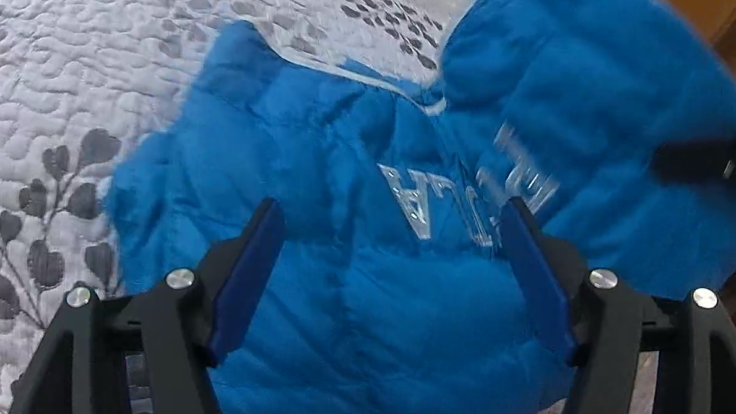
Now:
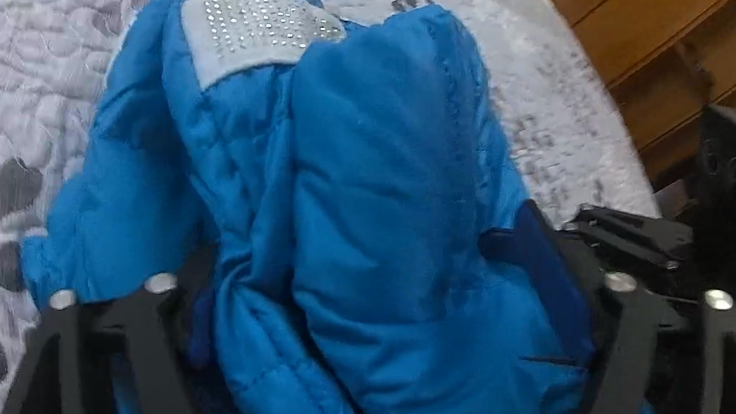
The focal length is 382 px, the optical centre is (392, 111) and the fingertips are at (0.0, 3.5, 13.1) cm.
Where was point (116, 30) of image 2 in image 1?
[178, 54]
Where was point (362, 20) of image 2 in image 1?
[373, 58]
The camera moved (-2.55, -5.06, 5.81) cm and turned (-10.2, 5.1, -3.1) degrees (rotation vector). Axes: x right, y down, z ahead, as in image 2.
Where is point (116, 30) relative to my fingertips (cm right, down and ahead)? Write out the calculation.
In image 1: (178, 54)
Lens distortion: too large to triangulate
Depth ≈ 17.1 cm
Right of the camera ≈ -15.7 cm
Down from the camera ≈ -4.6 cm
From the fingertips = (right, down, depth) − fingertips = (-15.7, -4.6, 17.1) − (0.0, 3.5, 13.1) = (-15.7, -8.1, 4.0) cm
Between the fingers? no
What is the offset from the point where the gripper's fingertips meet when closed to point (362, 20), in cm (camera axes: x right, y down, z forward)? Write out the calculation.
In image 1: (373, 58)
Lens distortion: small
Without the rotation = (373, 58) rotated by (10.2, -5.1, 3.1) degrees = (342, -17)
Disparity in y = -17 − 20 = -37 px
Pixels from centre = -17 − 111 = -128 px
Depth = (focal length × move down − pixels from centre × move ahead) / disparity = (382 × (-5.06) − (-128) × 5.81) / (-37) = (-1932.92 − (-743.68)) / (-37) = -1189.24 / (-37) = 32.1 cm
Right of the camera ≈ -2.6 cm
Down from the camera ≈ -7.9 cm
From the fingertips = (right, down, depth) − fingertips = (-2.6, -7.9, 32.1) − (0.0, 3.5, 13.1) = (-2.6, -11.4, 19.0) cm
Between the fingers? no
